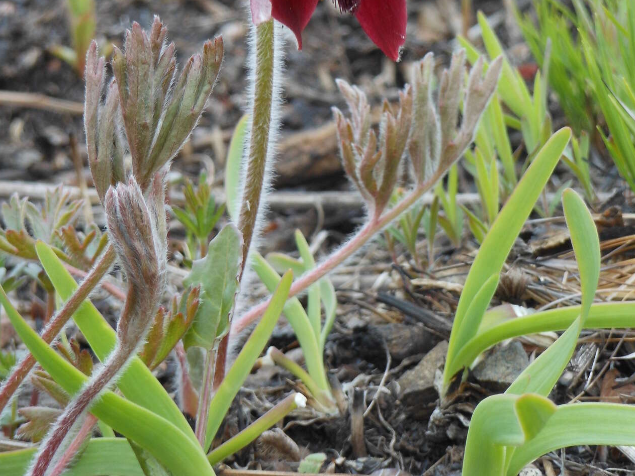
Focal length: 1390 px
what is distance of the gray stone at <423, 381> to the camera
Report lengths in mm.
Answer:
254 mm
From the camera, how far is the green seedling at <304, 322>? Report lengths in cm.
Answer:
25.0 cm
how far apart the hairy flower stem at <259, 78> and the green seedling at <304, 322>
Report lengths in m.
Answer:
0.047 m
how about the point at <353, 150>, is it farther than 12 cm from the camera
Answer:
Yes
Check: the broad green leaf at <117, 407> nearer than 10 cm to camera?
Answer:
No
